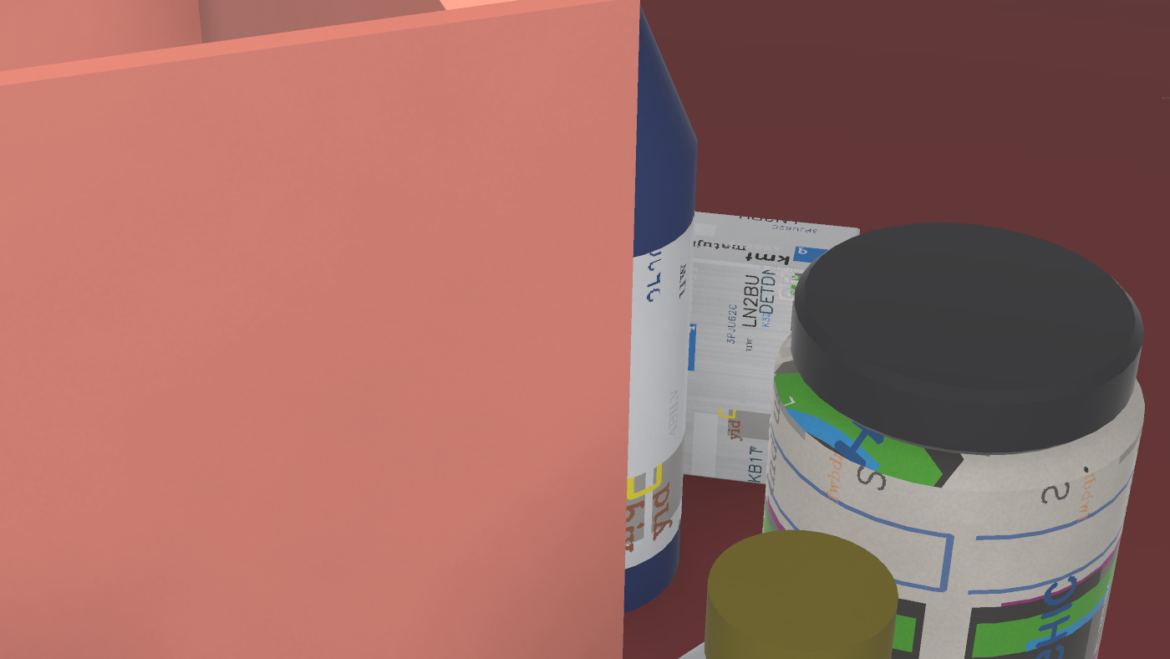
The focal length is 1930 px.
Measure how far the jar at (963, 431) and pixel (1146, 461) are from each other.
approx. 22.8 centimeters
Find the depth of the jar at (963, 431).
approx. 36.6 centimeters
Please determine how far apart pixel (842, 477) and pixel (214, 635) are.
approx. 12.8 centimeters
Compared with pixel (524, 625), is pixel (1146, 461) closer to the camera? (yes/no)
no
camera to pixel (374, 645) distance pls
approx. 34.3 centimeters
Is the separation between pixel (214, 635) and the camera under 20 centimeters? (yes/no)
no
